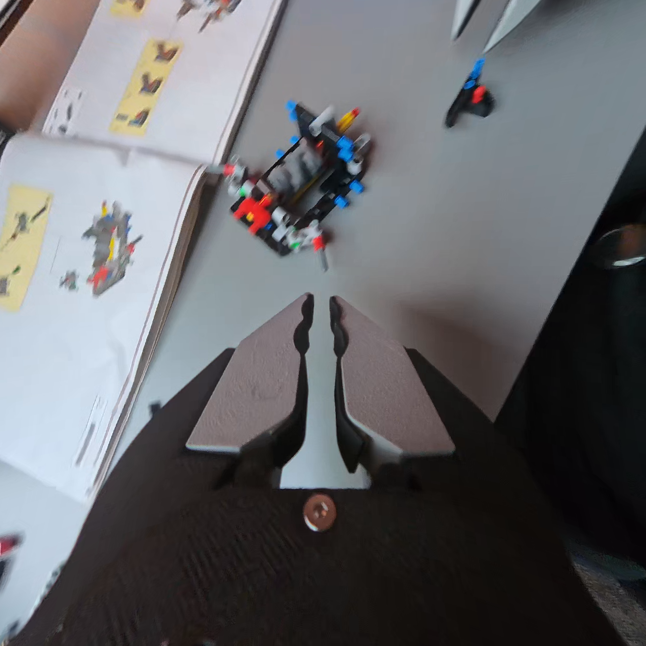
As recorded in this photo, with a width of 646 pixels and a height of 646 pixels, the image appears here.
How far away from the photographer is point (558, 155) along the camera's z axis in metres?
0.18

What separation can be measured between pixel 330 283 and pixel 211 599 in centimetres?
16.9

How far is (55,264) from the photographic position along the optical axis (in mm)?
226

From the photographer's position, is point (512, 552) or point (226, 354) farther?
point (226, 354)

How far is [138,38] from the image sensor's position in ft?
0.83

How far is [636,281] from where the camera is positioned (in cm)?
17.5

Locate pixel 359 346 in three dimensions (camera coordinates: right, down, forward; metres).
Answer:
(0.013, 0.008, 0.097)

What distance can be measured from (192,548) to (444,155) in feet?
0.79

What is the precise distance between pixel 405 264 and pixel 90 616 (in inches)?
7.53

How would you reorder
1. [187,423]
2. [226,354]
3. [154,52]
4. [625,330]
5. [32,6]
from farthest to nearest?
[32,6], [154,52], [625,330], [226,354], [187,423]

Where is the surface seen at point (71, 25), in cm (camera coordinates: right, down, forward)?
(-25.7, -30.4, 27.7)

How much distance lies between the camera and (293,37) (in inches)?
9.13

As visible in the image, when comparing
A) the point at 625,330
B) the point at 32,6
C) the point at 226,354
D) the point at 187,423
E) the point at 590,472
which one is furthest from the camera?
the point at 32,6

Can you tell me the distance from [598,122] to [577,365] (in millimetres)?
167

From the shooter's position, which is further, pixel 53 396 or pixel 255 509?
pixel 53 396

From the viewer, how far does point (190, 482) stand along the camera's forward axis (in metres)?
0.06

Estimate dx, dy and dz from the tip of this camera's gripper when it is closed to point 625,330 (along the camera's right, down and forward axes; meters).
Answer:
(0.197, 0.020, 0.024)

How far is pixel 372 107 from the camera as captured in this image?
209 millimetres

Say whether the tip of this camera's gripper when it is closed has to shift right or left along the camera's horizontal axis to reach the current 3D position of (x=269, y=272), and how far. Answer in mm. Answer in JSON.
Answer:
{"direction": "left", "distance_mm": 39}

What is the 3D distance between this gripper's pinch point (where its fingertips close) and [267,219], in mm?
72

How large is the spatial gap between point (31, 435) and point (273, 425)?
257mm

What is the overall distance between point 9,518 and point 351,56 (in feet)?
1.45

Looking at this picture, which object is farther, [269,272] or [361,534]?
[269,272]

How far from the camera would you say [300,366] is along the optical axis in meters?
0.09

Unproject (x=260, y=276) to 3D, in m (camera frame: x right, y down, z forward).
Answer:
(-0.047, -0.034, 0.201)

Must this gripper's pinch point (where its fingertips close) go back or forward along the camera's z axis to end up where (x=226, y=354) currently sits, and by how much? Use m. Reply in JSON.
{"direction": "back", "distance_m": 0.060}

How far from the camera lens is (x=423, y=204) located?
0.19m
